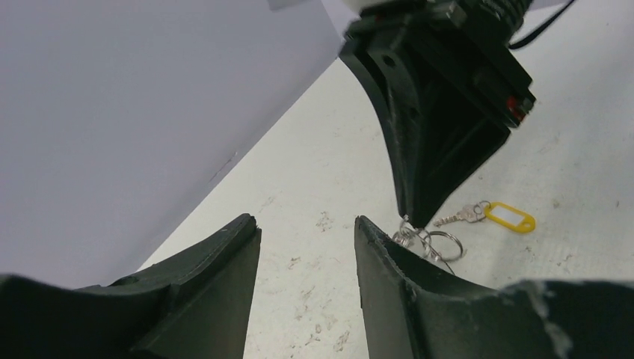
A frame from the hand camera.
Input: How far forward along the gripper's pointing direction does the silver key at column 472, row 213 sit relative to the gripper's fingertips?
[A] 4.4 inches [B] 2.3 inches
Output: A
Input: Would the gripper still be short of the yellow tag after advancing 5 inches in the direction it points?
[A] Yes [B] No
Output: B
